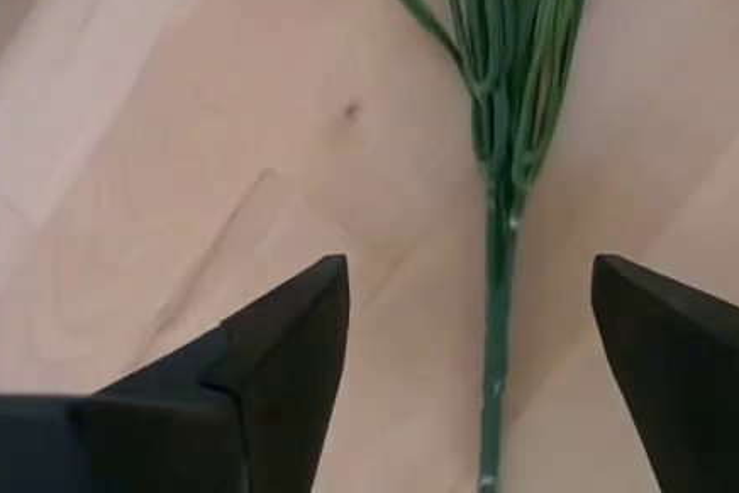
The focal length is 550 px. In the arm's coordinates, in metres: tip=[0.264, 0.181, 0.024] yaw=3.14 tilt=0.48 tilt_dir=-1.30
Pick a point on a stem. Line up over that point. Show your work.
Stem: pixel (502, 224)
Going straight down, the gripper lands at: (479, 281)
Gap right in the picture ≈ 0.006 m
Gap up in the picture ≈ 0.014 m
Picture right, in the arm's axes = (cos(yaw), sin(yaw)) = (cos(3.14), sin(3.14)) = (-1.000, 0.002)
Picture up, in the arm's axes = (-sin(yaw), cos(yaw)) = (-0.002, -1.000)
Move = gap right × picture right + gap up × picture up = 0.006 × (-1.000, 0.002) + 0.014 × (-0.002, -1.000) = (-0.006, -0.014) m
Goal = tip + move = (0.264, 0.181) + (-0.006, -0.014) = (0.258, 0.167) m
Distance to move = √((-0.006)² + (-0.014)²) = 0.015 m
Already lined up (within 0.02 m)? 0.015 < 0.02, so yes
